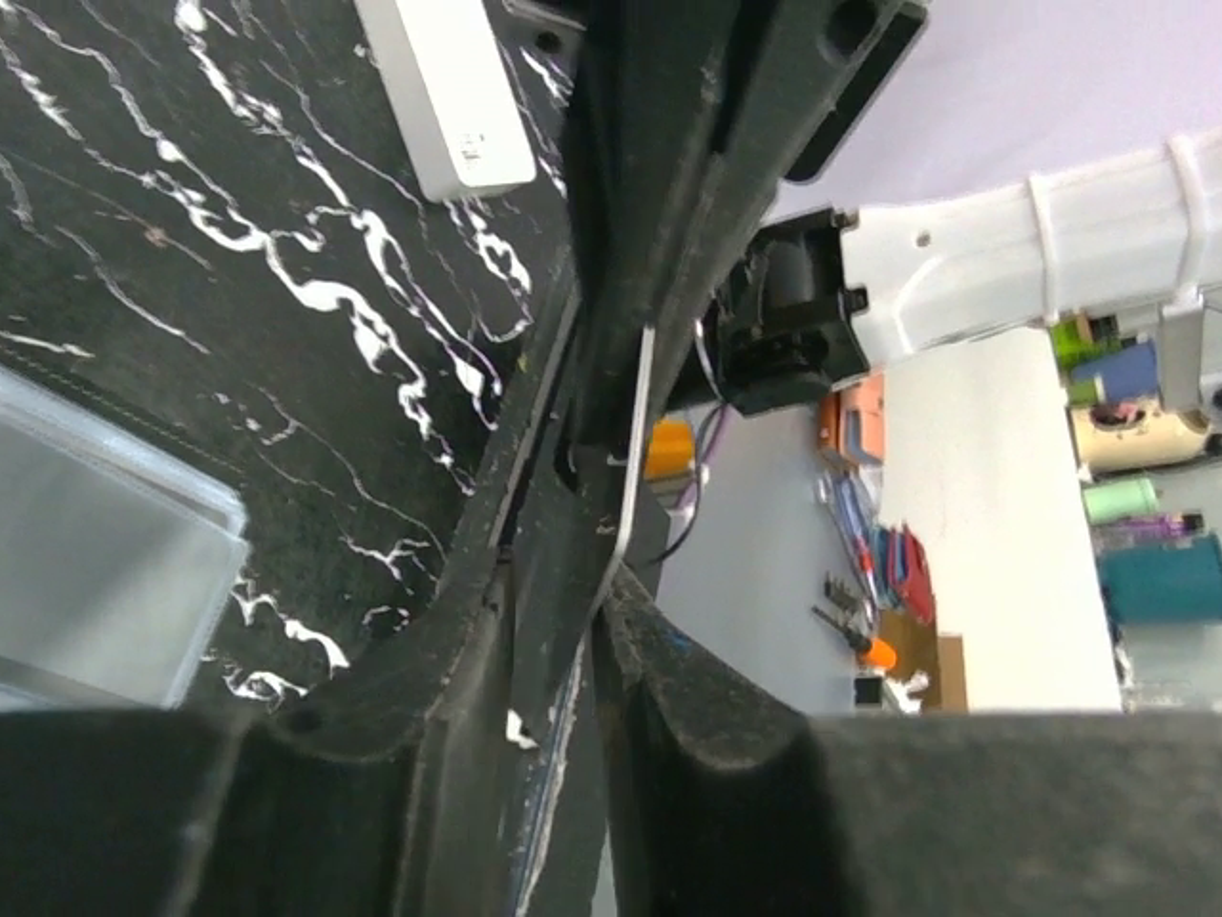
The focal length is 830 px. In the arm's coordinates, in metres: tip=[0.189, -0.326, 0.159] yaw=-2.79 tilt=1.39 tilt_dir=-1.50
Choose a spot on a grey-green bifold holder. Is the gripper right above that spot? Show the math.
Grey-green bifold holder: pixel (6, 553)
Spot straight below the gripper: (154, 629)
Offset right in the picture ≈ -0.039 m
Offset up in the picture ≈ 0.012 m
Picture right, in the arm's axes = (cos(yaw), sin(yaw)) = (cos(-2.79), sin(-2.79)) = (-0.939, -0.344)
Picture up, in the arm's axes = (-sin(yaw), cos(yaw)) = (0.344, -0.939)
Move = offset right × picture right + offset up × picture up = -0.039 × (-0.939, -0.344) + 0.012 × (0.344, -0.939) = (0.041, 0.002) m
New position = tip + move = (0.189, -0.326) + (0.041, 0.002) = (0.230, -0.324) m
Distance to move = √(0.041² + 0.002²) = 0.041 m
Lined up (within 0.02 m)? 0.041 ≥ 0.02, so no
